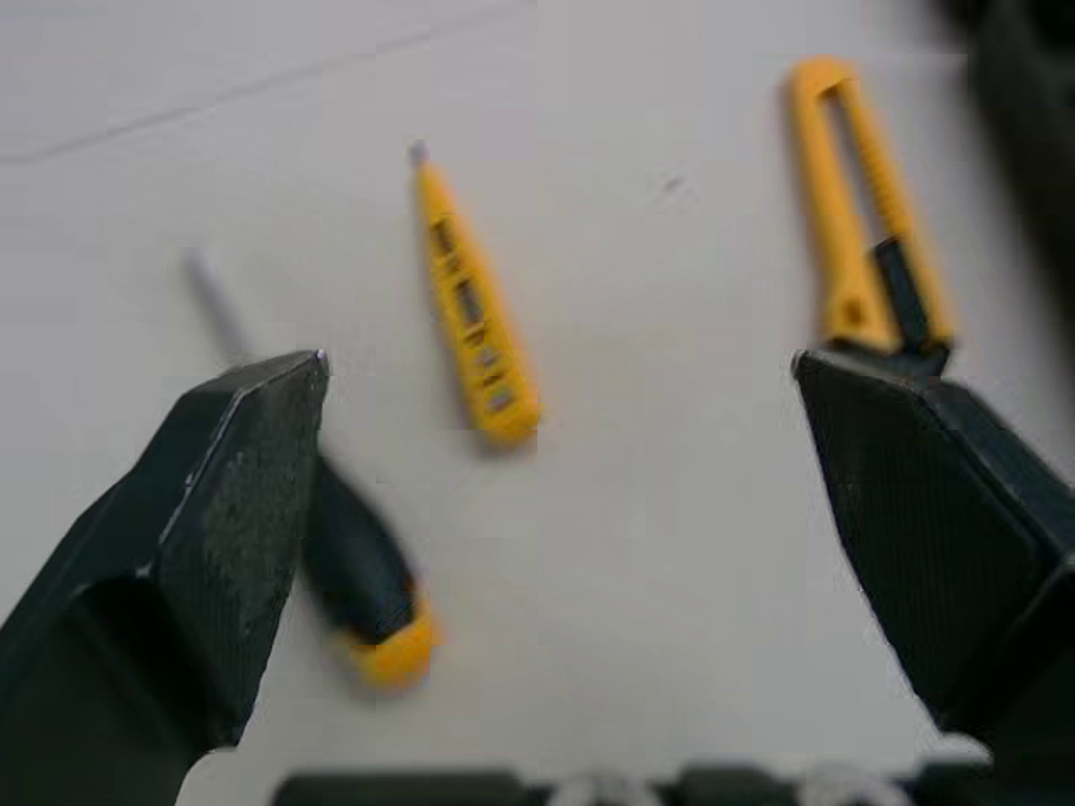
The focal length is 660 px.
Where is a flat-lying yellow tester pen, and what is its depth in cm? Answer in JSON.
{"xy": [494, 376], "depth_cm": 17.5}
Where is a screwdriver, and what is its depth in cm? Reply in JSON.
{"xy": [360, 575], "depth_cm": 15.0}
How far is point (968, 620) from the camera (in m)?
0.063
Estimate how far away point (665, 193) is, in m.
0.219
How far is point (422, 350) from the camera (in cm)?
19.3
